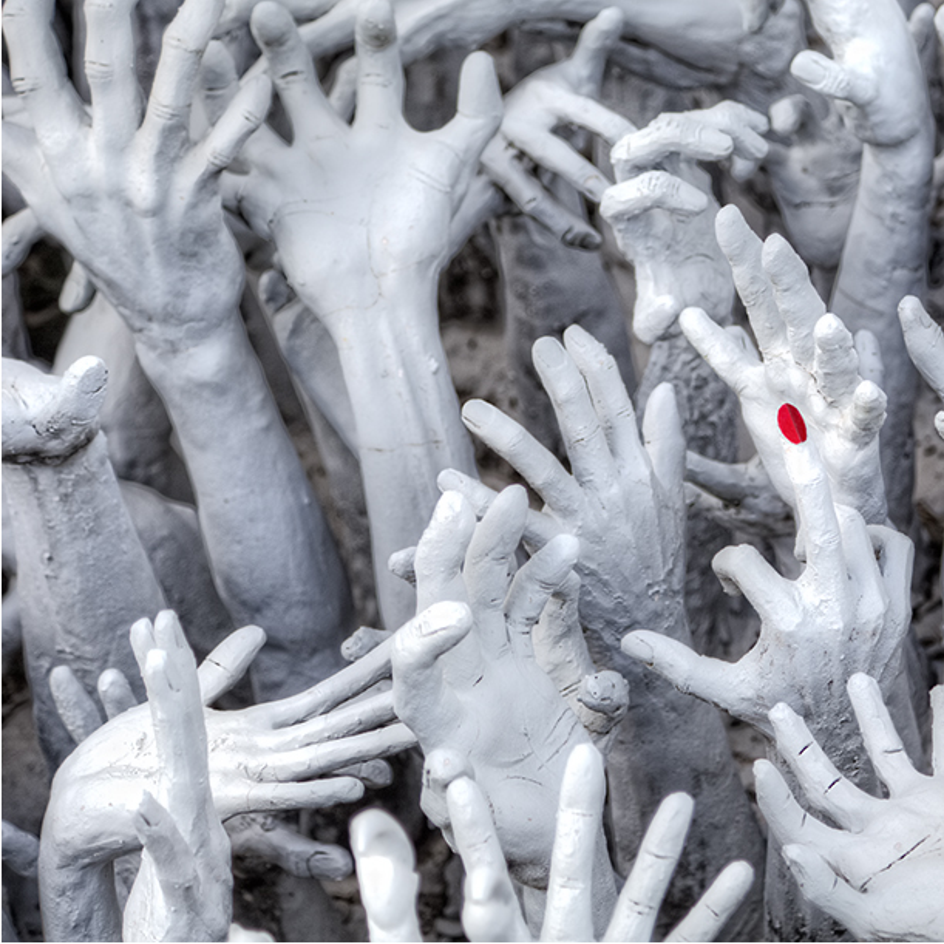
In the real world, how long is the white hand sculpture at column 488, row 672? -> approximately 0.19 meters
